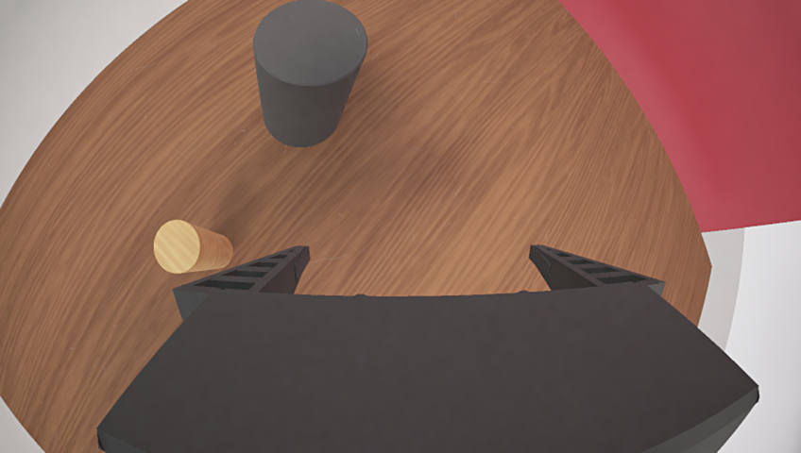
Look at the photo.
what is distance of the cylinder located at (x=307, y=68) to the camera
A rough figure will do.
0.13 metres
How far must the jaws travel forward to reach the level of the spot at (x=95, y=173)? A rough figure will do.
0.06 metres
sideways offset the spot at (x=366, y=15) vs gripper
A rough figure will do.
0.04 metres to the left
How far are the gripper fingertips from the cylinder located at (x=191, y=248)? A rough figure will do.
0.10 metres
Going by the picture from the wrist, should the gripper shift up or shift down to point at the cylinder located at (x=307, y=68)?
Up
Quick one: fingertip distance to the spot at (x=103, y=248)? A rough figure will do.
0.22 metres
